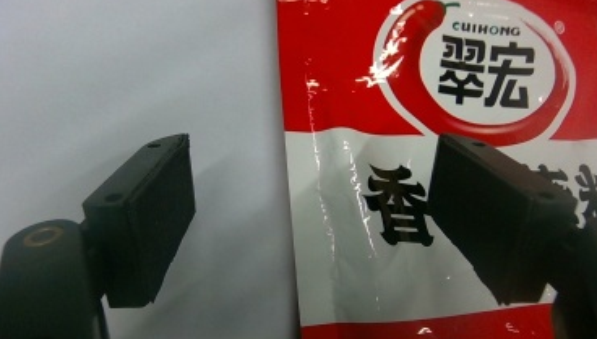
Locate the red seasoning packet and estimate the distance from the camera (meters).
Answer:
(403, 154), 0.119 meters

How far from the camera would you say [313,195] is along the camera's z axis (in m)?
0.112

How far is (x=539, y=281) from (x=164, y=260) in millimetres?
81

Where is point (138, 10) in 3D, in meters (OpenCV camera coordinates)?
(-0.053, -0.053, 0.116)

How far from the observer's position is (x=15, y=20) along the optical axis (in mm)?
107

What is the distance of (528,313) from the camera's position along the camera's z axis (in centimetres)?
9.8

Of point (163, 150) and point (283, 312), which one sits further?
point (283, 312)

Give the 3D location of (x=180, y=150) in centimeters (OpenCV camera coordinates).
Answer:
(-3.0, -0.5, 8.8)

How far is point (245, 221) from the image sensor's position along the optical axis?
11.0cm

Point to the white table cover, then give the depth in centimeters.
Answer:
(109, 75), 11.0 centimeters

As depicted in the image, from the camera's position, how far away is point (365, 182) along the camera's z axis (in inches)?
4.34

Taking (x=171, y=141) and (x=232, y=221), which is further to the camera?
(x=232, y=221)

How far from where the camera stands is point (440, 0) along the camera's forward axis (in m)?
0.137

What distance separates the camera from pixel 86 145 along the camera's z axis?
0.342 feet

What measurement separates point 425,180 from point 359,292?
44 mm

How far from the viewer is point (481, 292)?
10.3 centimetres

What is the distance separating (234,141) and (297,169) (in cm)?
2.2

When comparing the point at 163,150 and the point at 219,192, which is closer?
the point at 163,150
